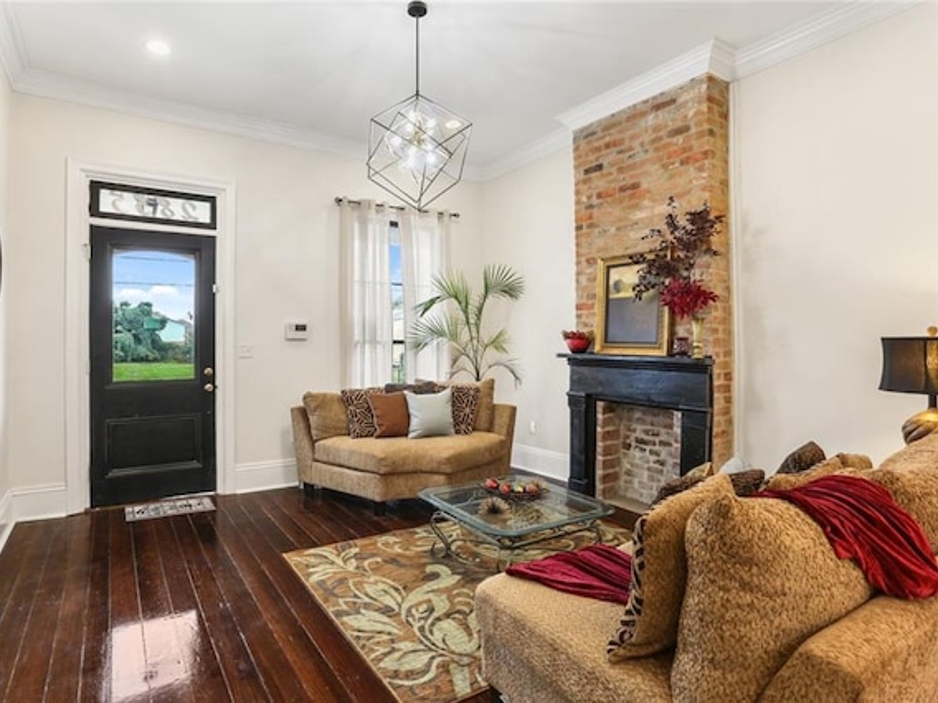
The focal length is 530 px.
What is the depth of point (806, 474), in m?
1.496
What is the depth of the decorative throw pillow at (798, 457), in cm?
185.4
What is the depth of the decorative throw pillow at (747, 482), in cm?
155.5
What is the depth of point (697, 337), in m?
3.516
